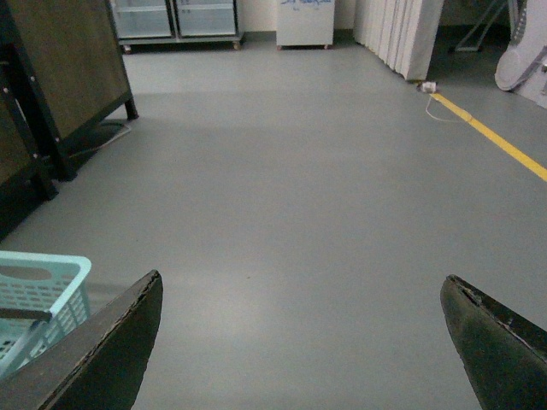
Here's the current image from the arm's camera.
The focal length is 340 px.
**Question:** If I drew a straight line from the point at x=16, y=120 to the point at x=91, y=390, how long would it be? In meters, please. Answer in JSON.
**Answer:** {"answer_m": 1.273}

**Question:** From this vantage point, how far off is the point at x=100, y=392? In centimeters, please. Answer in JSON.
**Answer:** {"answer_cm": 7.0}

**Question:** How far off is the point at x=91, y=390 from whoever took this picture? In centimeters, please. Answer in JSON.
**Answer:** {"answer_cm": 6.7}

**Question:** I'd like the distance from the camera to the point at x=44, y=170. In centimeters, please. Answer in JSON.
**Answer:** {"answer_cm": 114.9}

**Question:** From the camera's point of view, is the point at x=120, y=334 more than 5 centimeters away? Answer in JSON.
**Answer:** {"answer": true}

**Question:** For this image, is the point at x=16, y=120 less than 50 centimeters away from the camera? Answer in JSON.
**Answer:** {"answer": false}

